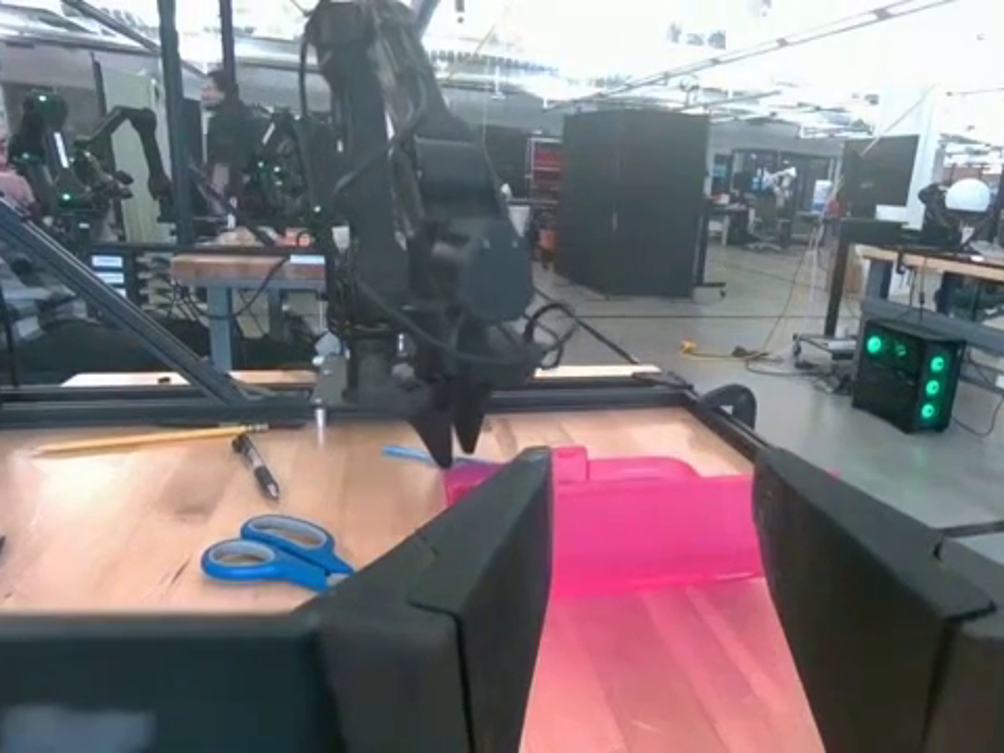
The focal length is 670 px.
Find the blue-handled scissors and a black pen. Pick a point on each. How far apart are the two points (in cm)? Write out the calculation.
Blue-handled scissors: pixel (283, 551), depth ≈ 44.1 cm
Black pen: pixel (241, 442), depth ≈ 61.9 cm
Offset across the image ≈ 13.3 cm
Depth offset = 61.9 - 44.1 = 17.8 cm
Total distance = sqrt(offset across the image^2 + depth offset^2) = sqrt(13.3^2 + 17.8^2) = 22.2 cm
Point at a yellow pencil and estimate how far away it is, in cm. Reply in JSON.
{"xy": [134, 440], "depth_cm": 61.1}
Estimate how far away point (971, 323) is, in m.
3.505
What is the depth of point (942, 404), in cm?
351.8
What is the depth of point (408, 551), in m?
0.070
